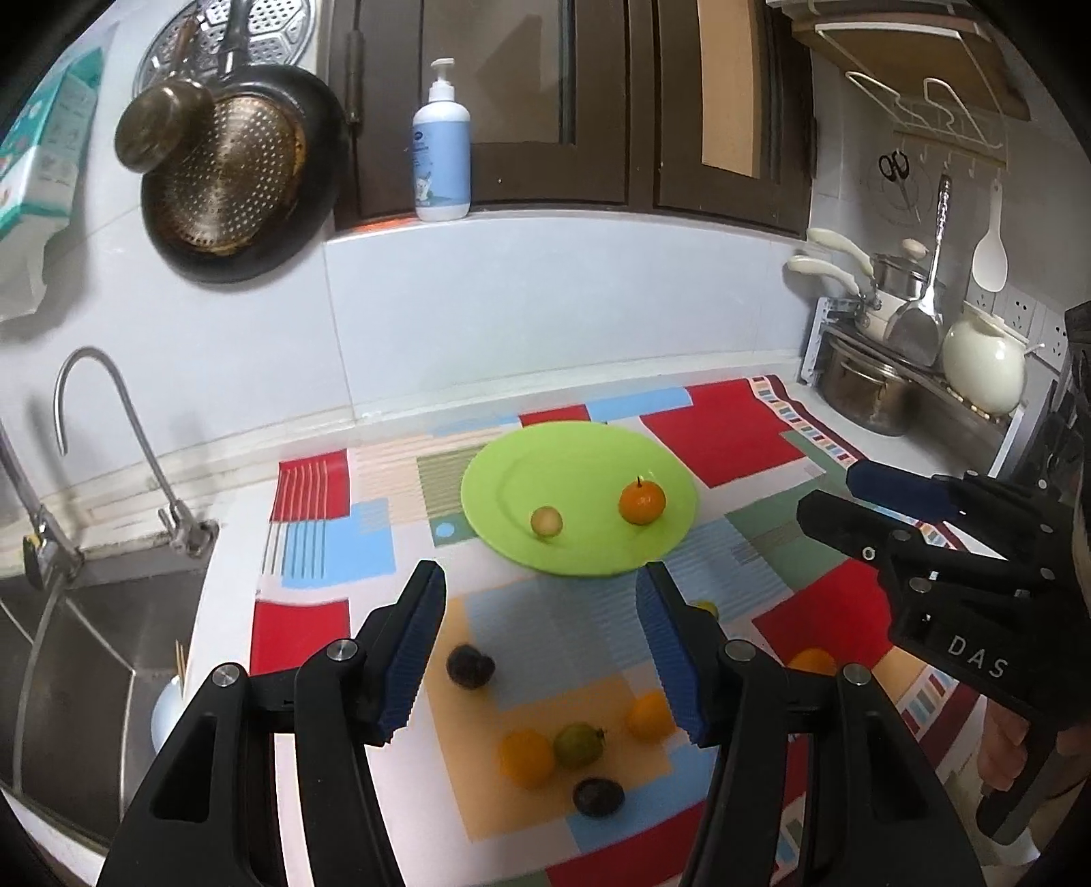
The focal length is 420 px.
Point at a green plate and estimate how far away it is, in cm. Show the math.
Location: (519, 471)
Opposite edges: (460, 499), (699, 499)
Span in the image = 699 - 460 = 239 px
Actual span ≈ 21.7 cm
Distance from the camera = focal length × actual span / span in the image = 420 × 21.7 / 239 = 38.1 cm
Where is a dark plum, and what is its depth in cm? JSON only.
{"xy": [469, 666], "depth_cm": 23.5}
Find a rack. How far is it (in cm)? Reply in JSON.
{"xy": [814, 340], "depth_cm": 57.6}
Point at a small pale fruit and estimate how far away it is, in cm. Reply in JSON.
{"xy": [546, 522], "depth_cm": 34.1}
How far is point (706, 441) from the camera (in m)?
0.477
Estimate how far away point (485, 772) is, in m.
0.195
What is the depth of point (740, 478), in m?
0.420
